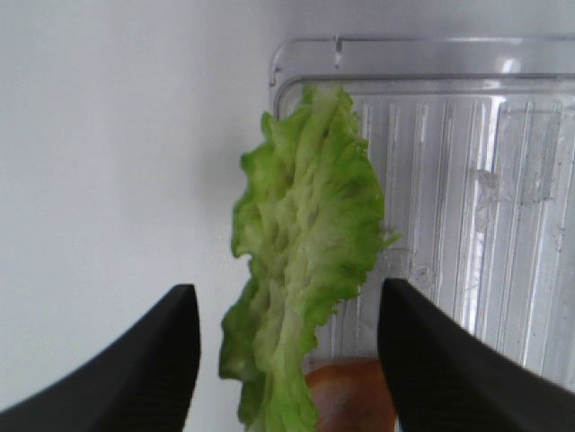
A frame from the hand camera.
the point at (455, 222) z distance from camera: 20 centimetres
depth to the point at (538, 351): 21 centimetres
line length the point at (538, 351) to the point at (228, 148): 17 centimetres
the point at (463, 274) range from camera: 20 centimetres
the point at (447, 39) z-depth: 18 centimetres
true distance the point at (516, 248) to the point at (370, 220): 7 centimetres
